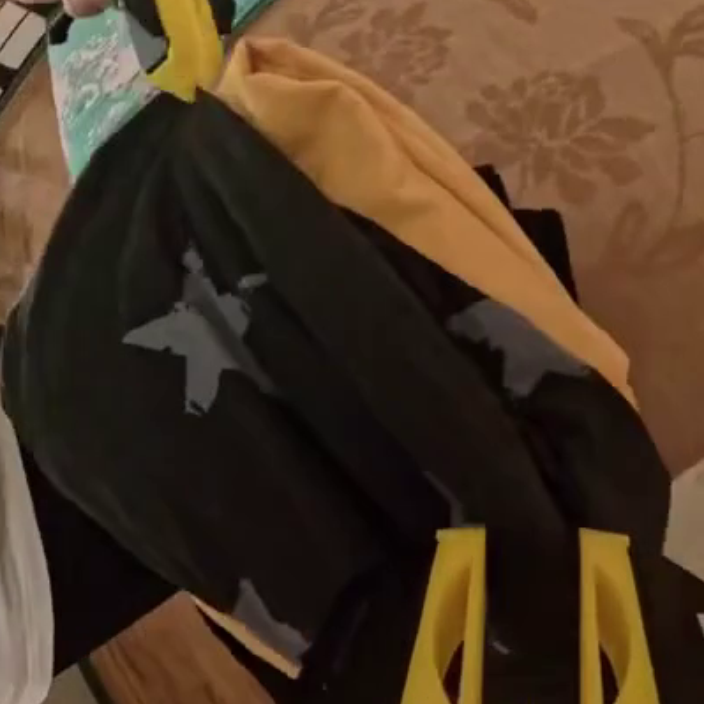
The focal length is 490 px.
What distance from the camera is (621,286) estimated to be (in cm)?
40.0

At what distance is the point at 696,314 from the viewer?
36.2cm

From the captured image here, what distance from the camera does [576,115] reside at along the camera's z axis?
46.2 cm

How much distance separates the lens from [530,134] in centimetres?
47.9

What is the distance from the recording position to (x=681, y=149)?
1.323 ft

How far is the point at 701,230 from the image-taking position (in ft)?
1.237

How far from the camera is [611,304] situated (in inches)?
15.77

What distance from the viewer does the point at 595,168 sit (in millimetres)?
439
